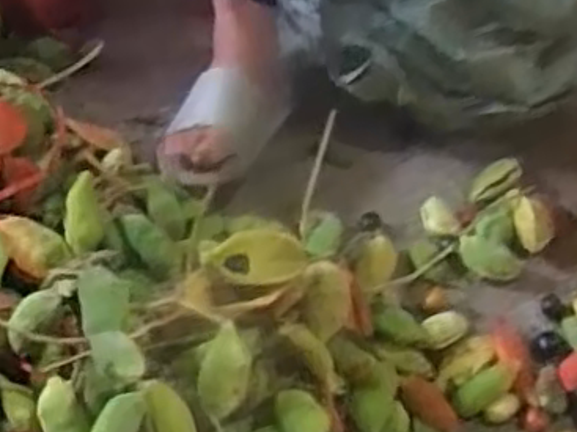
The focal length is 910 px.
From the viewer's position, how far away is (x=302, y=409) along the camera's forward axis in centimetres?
77.5

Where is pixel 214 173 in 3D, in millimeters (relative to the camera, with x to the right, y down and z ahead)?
(-82, -47, 1008)

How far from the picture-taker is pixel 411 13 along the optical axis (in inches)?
40.43

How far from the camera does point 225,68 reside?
3.544 feet

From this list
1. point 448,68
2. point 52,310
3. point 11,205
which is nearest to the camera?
point 52,310

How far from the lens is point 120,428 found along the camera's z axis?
738 millimetres

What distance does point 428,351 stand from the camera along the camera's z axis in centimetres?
90.5

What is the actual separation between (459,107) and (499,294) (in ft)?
0.833

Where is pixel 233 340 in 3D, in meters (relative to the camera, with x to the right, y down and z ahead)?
(-0.046, 0.104, 0.762)

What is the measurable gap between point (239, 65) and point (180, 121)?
9.8cm

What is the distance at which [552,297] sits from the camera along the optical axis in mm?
979

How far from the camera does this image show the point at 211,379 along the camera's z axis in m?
0.760

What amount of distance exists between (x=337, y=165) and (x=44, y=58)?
41.2 centimetres

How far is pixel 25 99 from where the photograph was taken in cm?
102.2

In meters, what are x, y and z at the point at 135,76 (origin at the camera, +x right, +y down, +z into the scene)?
(-0.210, -0.192, 1.258)

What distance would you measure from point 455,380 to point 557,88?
44.0 centimetres

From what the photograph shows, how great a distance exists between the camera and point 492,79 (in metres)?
1.088

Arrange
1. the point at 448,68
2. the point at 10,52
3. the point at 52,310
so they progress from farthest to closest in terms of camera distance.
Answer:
the point at 10,52 → the point at 448,68 → the point at 52,310

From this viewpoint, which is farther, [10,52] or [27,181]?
[10,52]

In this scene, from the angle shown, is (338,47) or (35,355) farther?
(338,47)

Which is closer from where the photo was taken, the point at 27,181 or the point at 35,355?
the point at 35,355

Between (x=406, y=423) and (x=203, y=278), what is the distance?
229mm

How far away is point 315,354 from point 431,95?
16.08 inches
